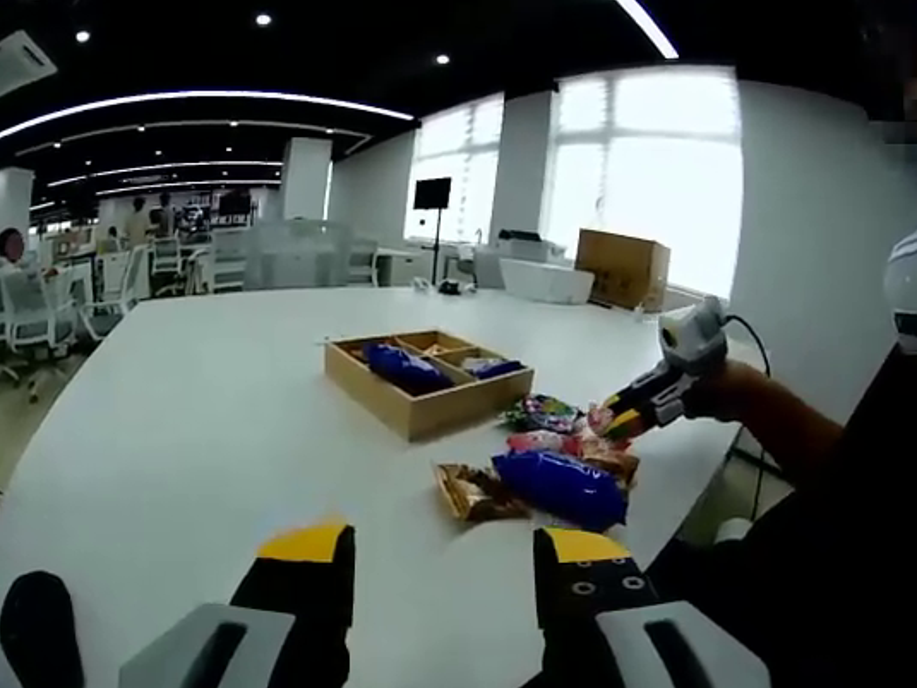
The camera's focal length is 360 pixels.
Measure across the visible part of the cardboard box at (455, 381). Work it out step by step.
Real size ≈ 23.5 cm
Edges: (347, 392), (531, 375)
Apparent size = √((531 - 347)² + (392 - 375)²) = 185 px
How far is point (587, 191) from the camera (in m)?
2.519
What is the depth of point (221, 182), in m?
4.988
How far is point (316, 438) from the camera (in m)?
0.337
